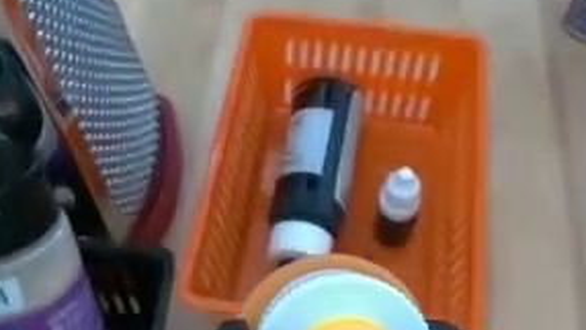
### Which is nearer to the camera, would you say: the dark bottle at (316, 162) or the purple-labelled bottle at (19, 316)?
The purple-labelled bottle

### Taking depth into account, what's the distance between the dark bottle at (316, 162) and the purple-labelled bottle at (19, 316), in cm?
14.3 cm

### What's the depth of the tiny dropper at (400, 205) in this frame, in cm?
28.5 cm

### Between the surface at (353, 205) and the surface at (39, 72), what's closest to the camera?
The surface at (39, 72)

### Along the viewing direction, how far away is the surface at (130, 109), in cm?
28.2 cm

